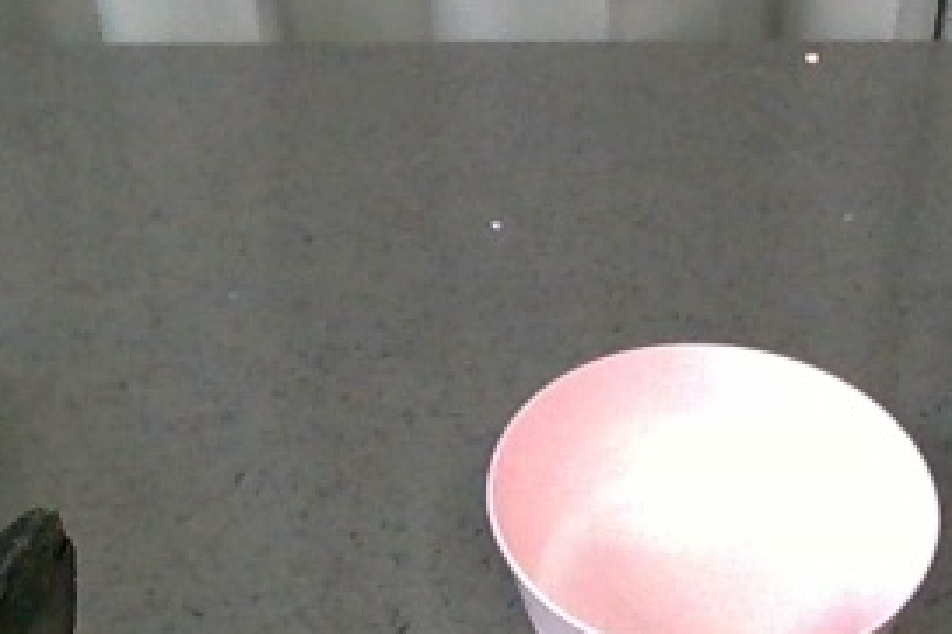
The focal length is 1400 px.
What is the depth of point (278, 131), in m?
0.654
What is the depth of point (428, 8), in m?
0.734
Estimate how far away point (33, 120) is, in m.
0.668
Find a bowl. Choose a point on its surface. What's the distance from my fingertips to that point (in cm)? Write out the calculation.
Where the fingertips would meet: pixel (646, 551), depth ≈ 10.0 cm
Bowl: pixel (712, 516), depth ≈ 43.3 cm
Forward = object depth − fingertip depth = 43.3 − 10.0 = 33.3 cm
Right of the fingertips ≈ 4.7 cm
Down from the fingertips ≈ 6.4 cm
Distance = √(forward² + right² + down²) = √(33.3² + 4.7² + 6.4²) = 34.2 cm
